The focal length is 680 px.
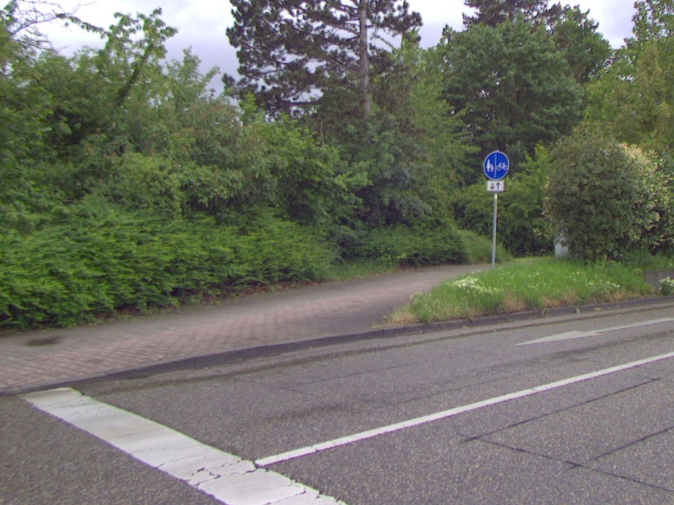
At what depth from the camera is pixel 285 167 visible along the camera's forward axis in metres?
16.9

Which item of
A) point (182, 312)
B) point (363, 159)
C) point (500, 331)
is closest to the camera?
point (500, 331)

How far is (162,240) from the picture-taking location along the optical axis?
41.0ft

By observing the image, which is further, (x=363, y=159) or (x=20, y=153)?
(x=363, y=159)

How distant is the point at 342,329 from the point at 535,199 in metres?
23.5

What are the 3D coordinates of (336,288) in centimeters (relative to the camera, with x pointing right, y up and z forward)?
(0, -80, 1595)

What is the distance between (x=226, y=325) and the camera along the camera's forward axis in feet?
34.3

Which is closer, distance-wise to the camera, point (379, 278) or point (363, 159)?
point (379, 278)

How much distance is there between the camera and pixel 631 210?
16809mm

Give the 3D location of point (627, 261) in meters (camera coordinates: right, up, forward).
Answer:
(7.27, -0.23, 16.74)

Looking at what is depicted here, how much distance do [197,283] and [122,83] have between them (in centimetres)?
515

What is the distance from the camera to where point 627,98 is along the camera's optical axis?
69.6 ft

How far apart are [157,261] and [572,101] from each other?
119 feet

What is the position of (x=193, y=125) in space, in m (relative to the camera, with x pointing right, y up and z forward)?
(-3.17, 2.73, 15.34)

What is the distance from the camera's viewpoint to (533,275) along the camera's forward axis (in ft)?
44.8

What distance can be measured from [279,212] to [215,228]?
369 cm

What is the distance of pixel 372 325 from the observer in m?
10.0

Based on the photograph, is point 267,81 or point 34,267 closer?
point 34,267

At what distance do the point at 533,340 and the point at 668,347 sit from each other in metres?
1.72

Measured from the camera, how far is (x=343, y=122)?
74.6 feet

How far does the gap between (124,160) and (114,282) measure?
239cm

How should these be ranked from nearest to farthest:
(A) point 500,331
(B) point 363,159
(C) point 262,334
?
(C) point 262,334 → (A) point 500,331 → (B) point 363,159

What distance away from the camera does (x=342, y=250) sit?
2247cm
